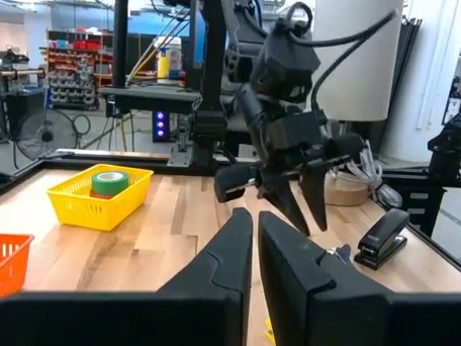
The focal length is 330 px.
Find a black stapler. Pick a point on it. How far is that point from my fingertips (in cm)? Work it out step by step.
Where the fingertips would meet: pixel (255, 224), depth ~ 11.0 cm
Black stapler: pixel (382, 240), depth ~ 43.0 cm
Forward = object depth - fingertip depth = 43.0 - 11.0 = 32.0 cm
Right of the fingertips ~ 19.8 cm
Down from the fingertips ~ 7.8 cm
Straight-line distance = sqrt(forward**2 + right**2 + down**2) = sqrt(32.0**2 + 19.8**2 + 7.8**2) = 38.4 cm
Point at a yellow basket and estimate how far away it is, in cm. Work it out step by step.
Location: (84, 210)
Edge pixels: (49, 189), (143, 202)
Size in the image = sqrt((143 - 49)**2 + (202 - 189)**2) = 95 px
Actual size ~ 14.3 cm
Depth = focal length * actual size / size in the image = 330 * 14.3 / 95 = 49.7 cm
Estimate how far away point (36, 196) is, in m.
0.563
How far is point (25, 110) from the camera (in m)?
2.964
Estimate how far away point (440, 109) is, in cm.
336.2
